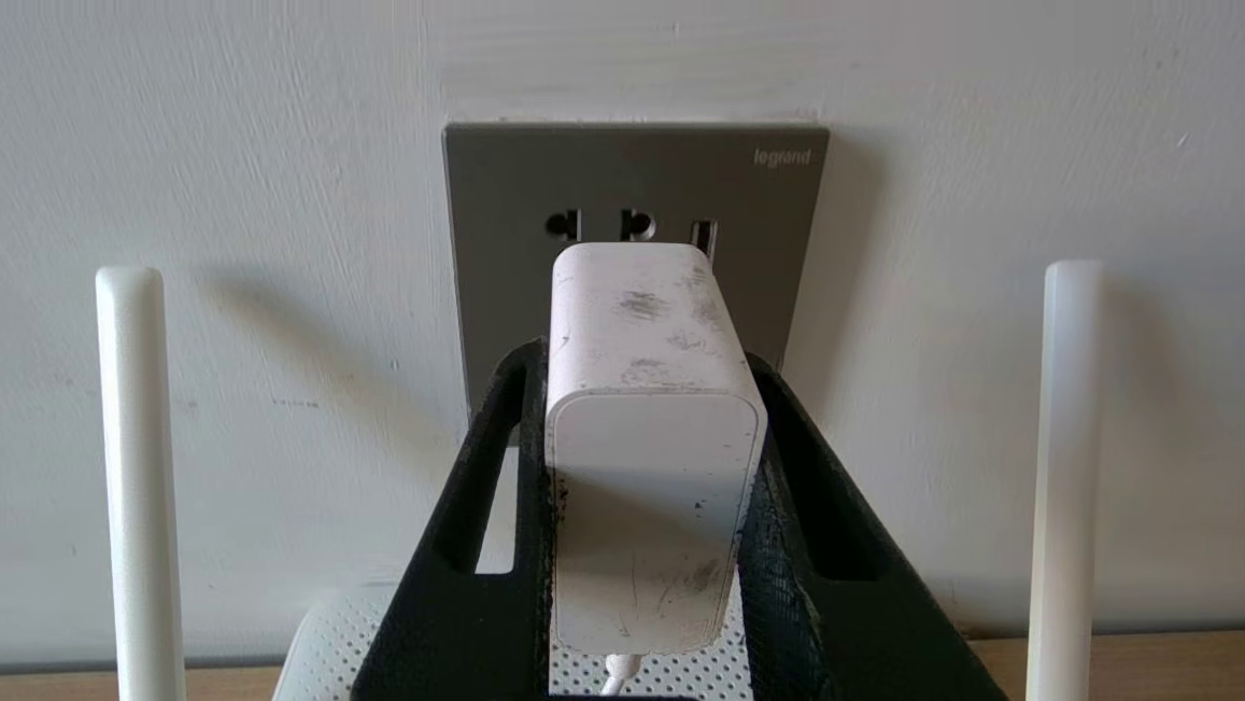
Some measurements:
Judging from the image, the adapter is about 3 in long.
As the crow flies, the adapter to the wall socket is 3 in.
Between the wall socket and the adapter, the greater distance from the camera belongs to the wall socket.
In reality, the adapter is 1 in wide.
